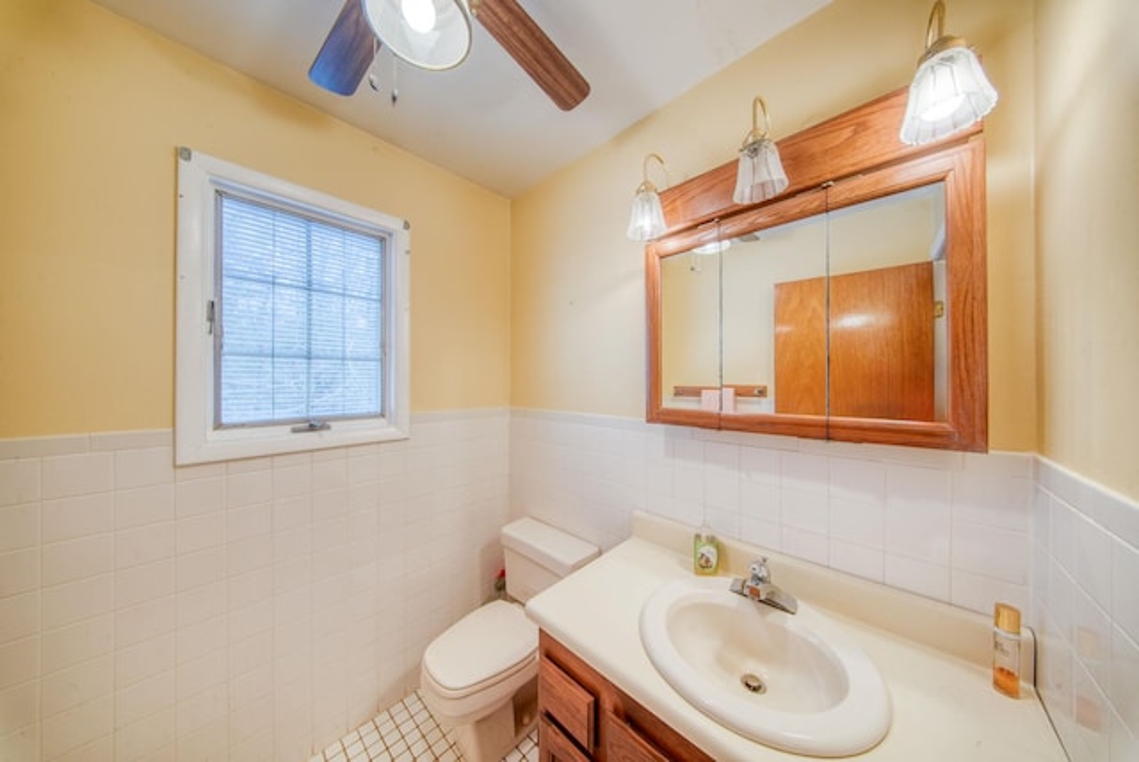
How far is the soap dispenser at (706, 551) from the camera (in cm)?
107.7
